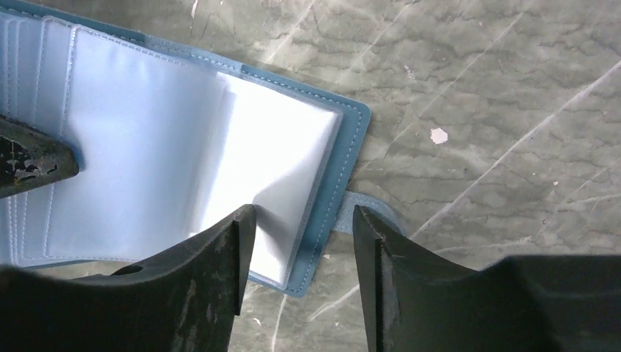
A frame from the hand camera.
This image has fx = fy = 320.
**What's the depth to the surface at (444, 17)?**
4.8 inches

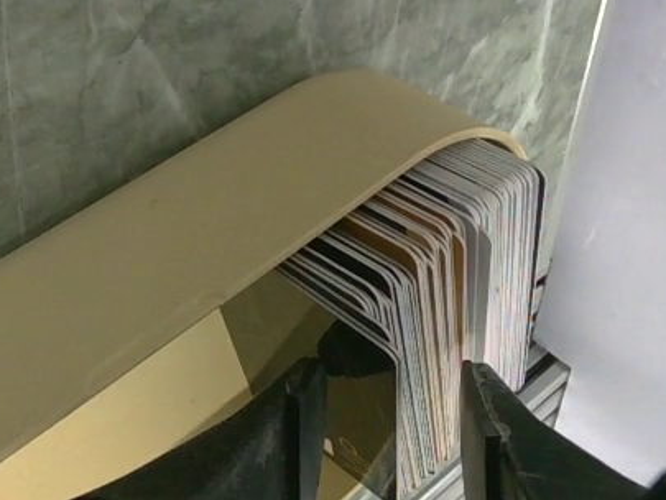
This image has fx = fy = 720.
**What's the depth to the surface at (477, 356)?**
6.3 inches

